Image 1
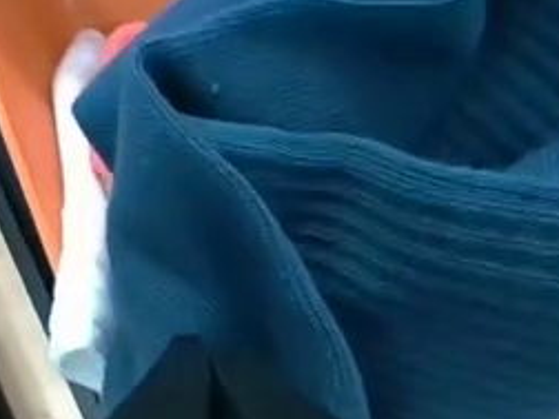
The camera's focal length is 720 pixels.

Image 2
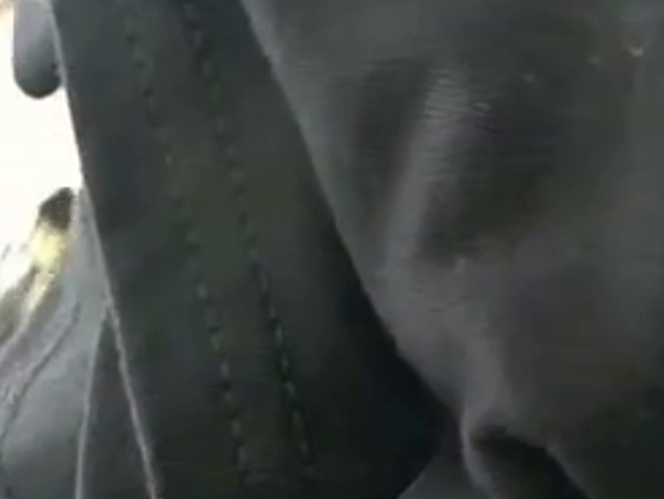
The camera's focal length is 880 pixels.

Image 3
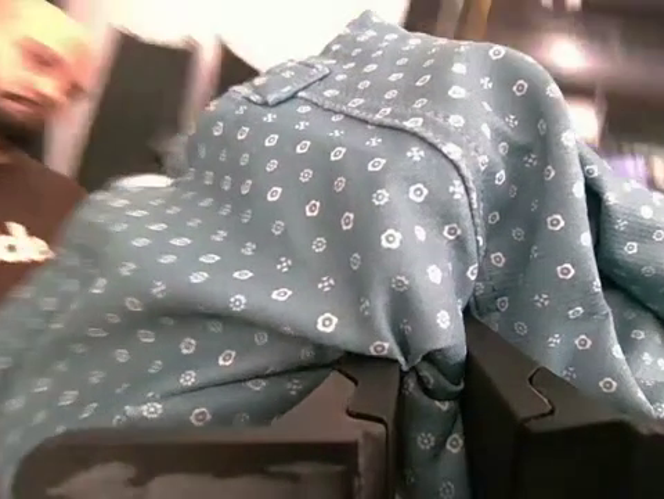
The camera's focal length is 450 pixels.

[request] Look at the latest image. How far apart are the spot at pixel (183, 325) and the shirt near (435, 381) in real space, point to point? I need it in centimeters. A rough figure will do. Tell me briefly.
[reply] Around 6cm, point to point.
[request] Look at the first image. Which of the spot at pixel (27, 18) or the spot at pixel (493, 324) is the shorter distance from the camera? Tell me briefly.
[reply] The spot at pixel (493, 324), by the look of it.
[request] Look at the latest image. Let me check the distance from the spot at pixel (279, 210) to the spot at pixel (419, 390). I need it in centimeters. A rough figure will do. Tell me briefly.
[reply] I get 6cm.
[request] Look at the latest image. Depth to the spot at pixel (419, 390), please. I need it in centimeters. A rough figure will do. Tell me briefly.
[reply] Maybe 8cm.
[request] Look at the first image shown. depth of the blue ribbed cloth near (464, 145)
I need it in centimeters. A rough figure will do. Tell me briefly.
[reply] It's about 14cm away.
